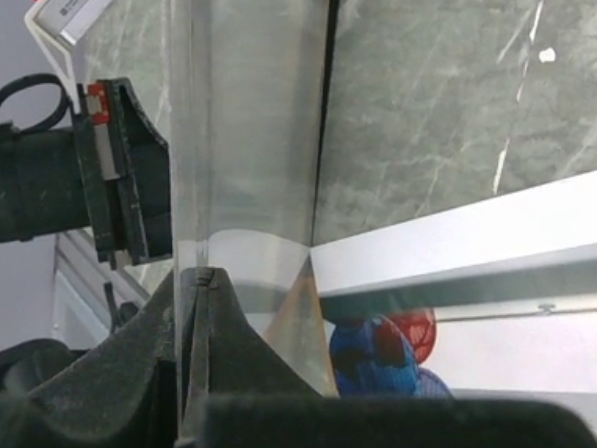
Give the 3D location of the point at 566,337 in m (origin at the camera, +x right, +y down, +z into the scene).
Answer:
(0.104, 0.044, 0.282)

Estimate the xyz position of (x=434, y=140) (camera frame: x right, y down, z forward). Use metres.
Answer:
(0.064, -0.040, 0.331)

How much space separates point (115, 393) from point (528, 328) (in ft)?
0.814

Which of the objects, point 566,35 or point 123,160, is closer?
point 566,35

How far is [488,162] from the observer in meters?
0.309

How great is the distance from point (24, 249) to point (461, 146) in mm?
583

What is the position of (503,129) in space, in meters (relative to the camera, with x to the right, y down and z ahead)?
(0.087, -0.041, 0.300)

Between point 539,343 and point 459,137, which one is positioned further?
point 459,137

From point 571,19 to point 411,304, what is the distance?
0.148 meters

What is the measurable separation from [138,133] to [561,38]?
0.679ft

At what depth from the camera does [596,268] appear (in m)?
0.270

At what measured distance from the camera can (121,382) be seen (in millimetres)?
80

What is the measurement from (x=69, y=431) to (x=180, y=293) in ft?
0.252

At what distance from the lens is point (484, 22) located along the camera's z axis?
0.303m

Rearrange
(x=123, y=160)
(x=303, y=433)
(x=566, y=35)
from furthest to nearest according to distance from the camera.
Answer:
(x=123, y=160) > (x=566, y=35) > (x=303, y=433)

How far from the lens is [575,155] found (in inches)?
10.89

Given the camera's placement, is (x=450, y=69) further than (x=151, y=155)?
No

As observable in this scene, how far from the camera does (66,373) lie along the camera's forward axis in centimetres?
8.5

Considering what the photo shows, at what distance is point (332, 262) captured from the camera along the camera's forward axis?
0.388m

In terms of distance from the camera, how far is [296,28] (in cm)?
37.8

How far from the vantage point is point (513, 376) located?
0.992ft

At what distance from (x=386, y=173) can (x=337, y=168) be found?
1.48 inches

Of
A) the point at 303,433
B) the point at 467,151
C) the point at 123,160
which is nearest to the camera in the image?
the point at 303,433
